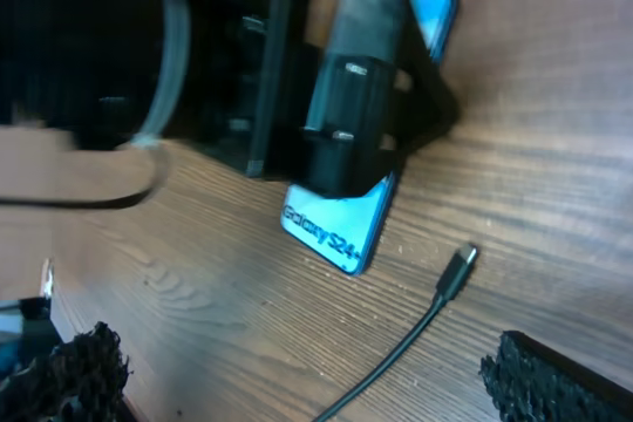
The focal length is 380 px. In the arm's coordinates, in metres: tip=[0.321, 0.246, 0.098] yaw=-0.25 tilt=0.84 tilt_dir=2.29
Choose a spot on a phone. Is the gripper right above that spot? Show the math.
Phone: pixel (334, 224)
Spot straight below the gripper: (478, 286)
Gap right in the picture ≈ -0.082 m
Gap up in the picture ≈ 0.027 m
Picture right, in the arm's axes = (cos(yaw), sin(yaw)) = (cos(-0.25), sin(-0.25)) = (0.969, -0.247)
Picture up, in the arm's axes = (-sin(yaw), cos(yaw)) = (0.247, 0.969)
Move = gap right × picture right + gap up × picture up = -0.082 × (0.969, -0.247) + 0.027 × (0.247, 0.969) = (-0.073, 0.046) m
Goal = tip + move = (0.321, 0.246) + (-0.073, 0.046) = (0.248, 0.292) m
Length of the move = √((-0.073)² + 0.046²) = 0.086 m
Lined up (within 0.02 m)? 0.086 ≥ 0.02, so no
